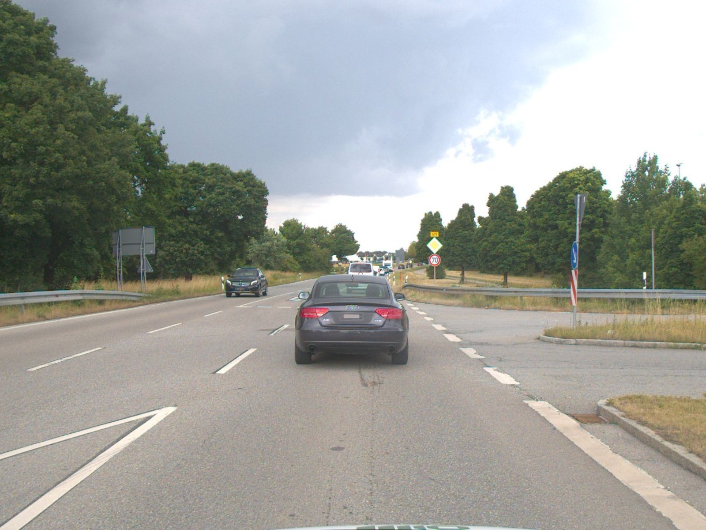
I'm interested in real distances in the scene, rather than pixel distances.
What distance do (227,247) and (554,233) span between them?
27.0 metres

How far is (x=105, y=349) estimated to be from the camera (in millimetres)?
13434

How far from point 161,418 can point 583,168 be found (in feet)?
176

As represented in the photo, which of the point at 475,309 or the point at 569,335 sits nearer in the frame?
the point at 569,335

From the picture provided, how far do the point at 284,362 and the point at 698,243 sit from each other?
86.6 ft

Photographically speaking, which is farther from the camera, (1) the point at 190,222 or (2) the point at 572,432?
(1) the point at 190,222

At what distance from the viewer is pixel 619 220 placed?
153 ft

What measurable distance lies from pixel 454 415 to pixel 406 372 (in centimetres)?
320

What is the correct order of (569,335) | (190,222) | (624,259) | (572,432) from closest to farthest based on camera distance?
(572,432) → (569,335) → (624,259) → (190,222)

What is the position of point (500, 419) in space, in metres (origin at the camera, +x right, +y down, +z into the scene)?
(1.51, 1.51, 7.26)

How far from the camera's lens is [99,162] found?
2894cm

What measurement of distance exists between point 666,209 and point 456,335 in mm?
32068

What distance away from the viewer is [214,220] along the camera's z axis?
59836mm

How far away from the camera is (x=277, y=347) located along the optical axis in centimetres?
1397

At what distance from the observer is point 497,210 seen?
73.9 m

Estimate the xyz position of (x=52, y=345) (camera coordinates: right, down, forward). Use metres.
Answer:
(-5.80, 1.49, 13.97)

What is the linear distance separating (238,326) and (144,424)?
38.6ft

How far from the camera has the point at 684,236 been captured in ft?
122

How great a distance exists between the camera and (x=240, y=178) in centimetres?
6259

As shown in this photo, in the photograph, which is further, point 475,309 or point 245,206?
point 245,206

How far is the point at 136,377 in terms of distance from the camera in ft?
33.1

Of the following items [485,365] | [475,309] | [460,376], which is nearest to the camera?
[460,376]

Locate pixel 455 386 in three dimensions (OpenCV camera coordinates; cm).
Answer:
(134, 151, 929)
